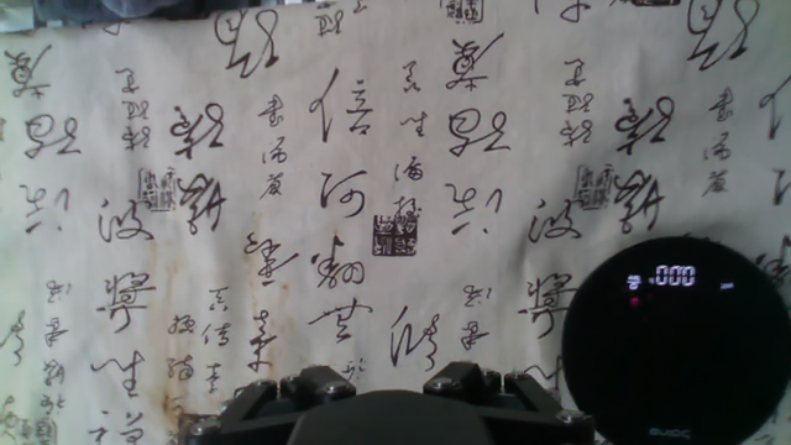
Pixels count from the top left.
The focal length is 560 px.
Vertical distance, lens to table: 38.9 centimeters
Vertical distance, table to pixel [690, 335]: 1.8 centimeters
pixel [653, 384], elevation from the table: 1.8 centimeters
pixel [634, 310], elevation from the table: 1.8 centimeters
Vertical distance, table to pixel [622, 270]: 1.7 centimeters
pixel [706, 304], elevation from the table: 1.8 centimeters
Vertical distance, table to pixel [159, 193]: 0.0 centimeters
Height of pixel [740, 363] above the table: 1.8 centimeters
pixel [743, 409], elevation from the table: 1.8 centimeters
